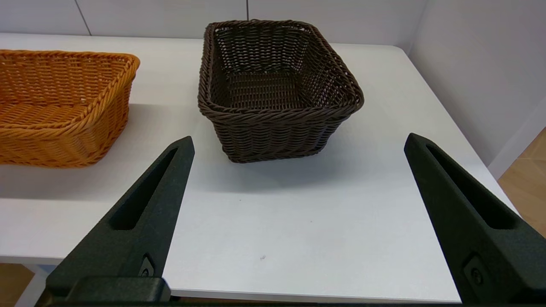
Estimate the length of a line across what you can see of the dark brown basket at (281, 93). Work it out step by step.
Physical size ≈ 19.7 cm
Edges: (199, 92), (360, 89)
Size in pixels = sqrt((360 - 199)^2 + (92 - 89)^2) = 161 px
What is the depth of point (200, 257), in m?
0.27
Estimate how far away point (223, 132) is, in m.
0.33
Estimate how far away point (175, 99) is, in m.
0.50
